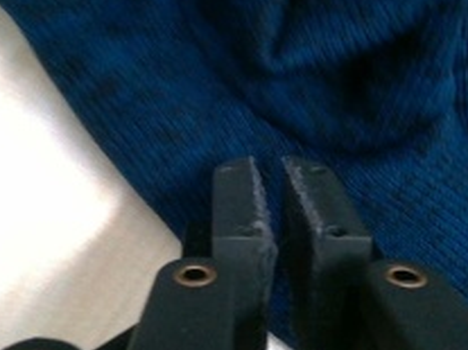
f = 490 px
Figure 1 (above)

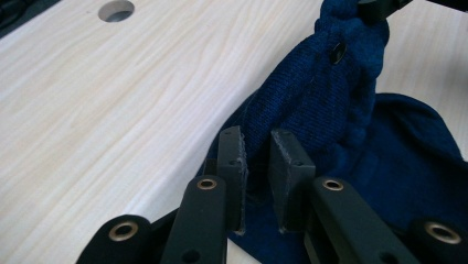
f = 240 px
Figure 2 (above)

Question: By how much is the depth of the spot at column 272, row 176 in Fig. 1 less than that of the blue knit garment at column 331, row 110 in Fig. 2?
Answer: 2.2 centimeters

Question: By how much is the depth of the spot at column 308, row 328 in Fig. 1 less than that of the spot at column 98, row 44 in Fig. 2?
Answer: 22.3 centimeters

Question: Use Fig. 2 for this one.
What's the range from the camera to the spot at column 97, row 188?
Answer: ~21.5 centimeters

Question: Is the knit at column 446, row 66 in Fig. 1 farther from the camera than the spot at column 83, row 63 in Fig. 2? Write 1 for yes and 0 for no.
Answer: 0

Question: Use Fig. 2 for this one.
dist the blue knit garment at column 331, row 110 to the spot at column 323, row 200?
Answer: ~7.1 centimeters

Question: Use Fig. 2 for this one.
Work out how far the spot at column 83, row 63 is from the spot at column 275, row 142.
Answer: ~29.0 centimeters

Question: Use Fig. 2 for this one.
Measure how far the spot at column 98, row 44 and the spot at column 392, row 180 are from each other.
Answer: ~36.0 centimeters

